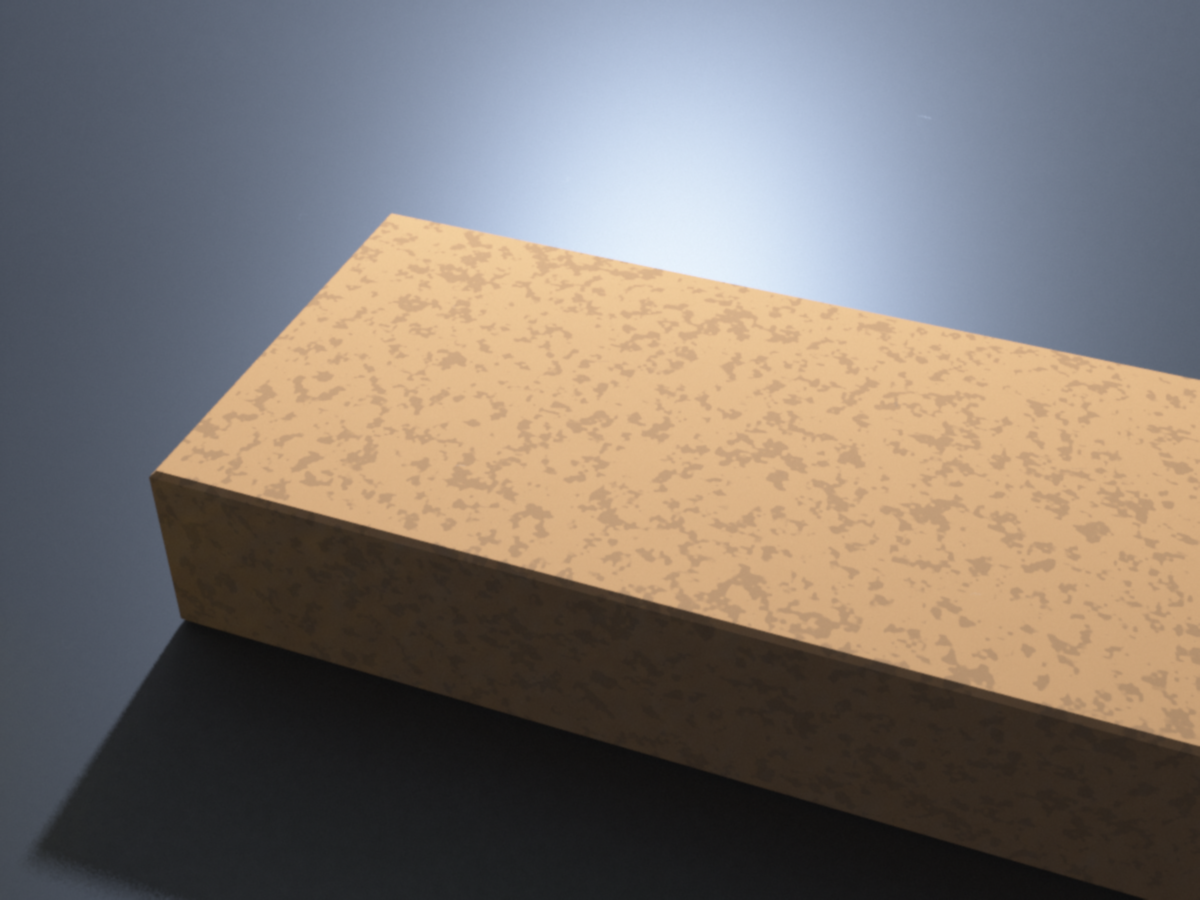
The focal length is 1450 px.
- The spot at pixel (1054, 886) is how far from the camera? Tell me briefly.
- About 7.2 in.
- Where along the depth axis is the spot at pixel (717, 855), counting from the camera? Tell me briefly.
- 7.3 in.
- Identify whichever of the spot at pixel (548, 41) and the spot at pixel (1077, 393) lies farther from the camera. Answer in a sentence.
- It would be the spot at pixel (548, 41).
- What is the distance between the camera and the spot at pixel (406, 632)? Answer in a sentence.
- It's 7.8 in away.
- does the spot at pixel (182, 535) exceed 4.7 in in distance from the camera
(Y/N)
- Y.
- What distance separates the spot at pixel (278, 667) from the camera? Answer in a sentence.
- That's 8.2 in.
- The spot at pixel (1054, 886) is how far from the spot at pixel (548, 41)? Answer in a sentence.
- I get 10.3 in.
